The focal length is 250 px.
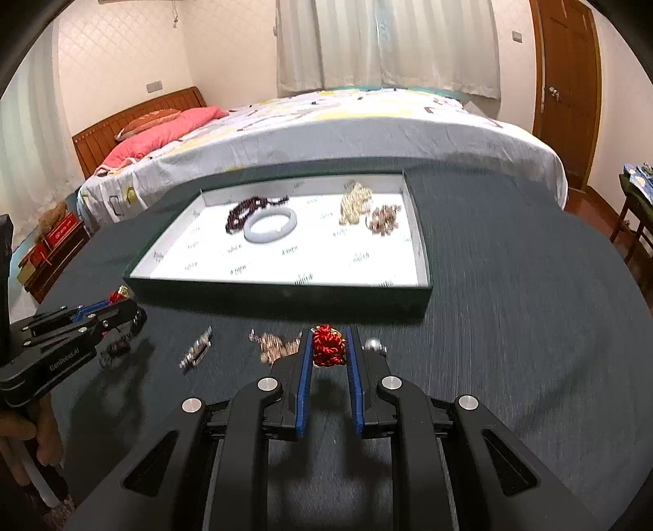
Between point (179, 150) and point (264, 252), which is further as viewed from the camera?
point (179, 150)

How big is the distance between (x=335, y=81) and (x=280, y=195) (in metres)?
1.67

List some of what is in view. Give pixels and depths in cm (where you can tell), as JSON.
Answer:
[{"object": "pearl ring", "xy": [374, 346]}, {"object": "green tray", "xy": [286, 296], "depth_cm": 19.1}, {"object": "silver brooch", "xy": [196, 355], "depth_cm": 17.9}]

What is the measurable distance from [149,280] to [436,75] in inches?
75.62

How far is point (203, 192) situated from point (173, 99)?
2.01 metres

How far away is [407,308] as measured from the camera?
0.18m

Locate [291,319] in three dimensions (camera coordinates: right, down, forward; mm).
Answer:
(-31, 37, 202)

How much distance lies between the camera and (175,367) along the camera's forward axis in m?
0.18

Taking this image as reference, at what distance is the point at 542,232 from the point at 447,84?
5.486ft

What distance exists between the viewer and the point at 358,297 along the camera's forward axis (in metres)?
0.18

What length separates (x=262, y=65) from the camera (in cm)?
145.2

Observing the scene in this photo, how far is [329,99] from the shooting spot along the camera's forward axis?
1016 mm

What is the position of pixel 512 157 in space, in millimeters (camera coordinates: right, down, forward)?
(403, -258, 399)

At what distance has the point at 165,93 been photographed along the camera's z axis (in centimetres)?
133.4

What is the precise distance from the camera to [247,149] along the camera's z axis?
555 millimetres

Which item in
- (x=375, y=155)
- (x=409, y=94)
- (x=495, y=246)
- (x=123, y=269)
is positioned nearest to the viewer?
(x=495, y=246)

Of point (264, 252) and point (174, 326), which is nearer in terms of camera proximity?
point (174, 326)

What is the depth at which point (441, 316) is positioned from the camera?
0.18 m
